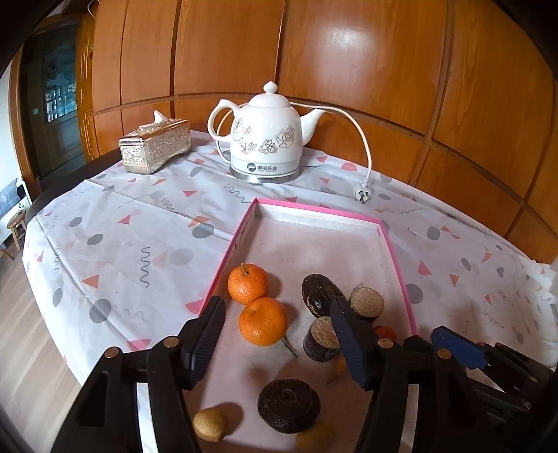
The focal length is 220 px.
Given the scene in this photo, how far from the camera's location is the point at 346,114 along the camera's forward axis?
366 millimetres

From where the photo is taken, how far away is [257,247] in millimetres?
261

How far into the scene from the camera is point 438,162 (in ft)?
1.255

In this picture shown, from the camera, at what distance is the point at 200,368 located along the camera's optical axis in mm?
71

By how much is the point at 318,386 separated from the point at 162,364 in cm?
13.3

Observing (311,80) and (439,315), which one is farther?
(311,80)

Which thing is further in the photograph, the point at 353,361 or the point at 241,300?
the point at 241,300

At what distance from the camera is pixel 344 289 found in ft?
0.731

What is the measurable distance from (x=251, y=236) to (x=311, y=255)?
3.11 inches

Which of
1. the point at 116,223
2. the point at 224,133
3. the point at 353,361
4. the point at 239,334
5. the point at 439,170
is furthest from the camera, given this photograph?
the point at 224,133

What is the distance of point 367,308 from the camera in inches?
6.88

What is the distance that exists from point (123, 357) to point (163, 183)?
1.301 feet

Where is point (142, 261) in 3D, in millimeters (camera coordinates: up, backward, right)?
(-23, -225, -166)

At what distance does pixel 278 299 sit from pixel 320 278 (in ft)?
0.154

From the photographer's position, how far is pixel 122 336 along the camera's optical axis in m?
0.149

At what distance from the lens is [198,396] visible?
4.97 inches

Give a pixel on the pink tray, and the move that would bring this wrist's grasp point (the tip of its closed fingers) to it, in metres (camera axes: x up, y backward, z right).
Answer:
[227,256], offset (0.021, -0.079, -0.049)

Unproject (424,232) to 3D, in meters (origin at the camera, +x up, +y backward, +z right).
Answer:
(0.019, -0.329, 0.272)
